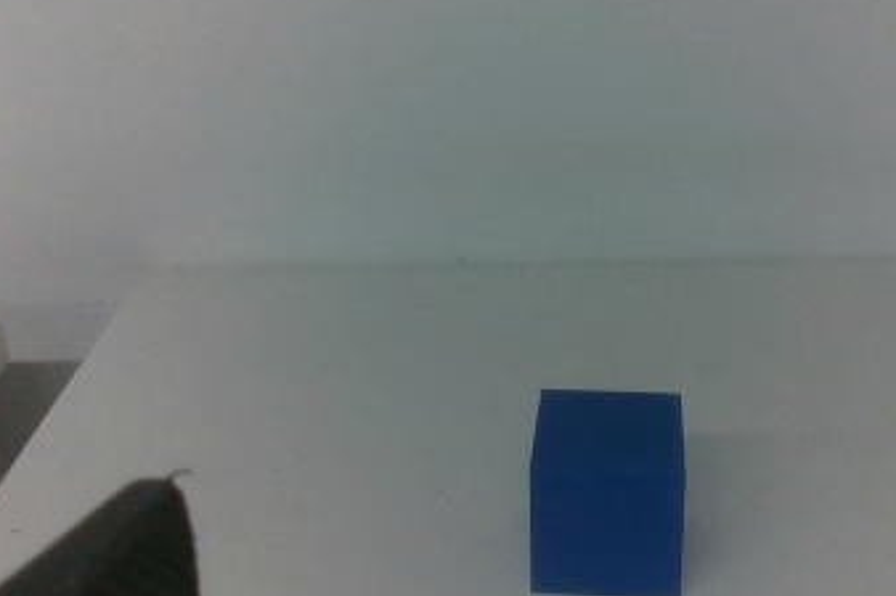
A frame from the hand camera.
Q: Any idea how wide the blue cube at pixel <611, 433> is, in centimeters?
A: 4.8 cm
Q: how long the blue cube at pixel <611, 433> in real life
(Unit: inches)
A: 2.7 in
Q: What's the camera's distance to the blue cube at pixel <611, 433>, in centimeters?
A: 40.1 cm
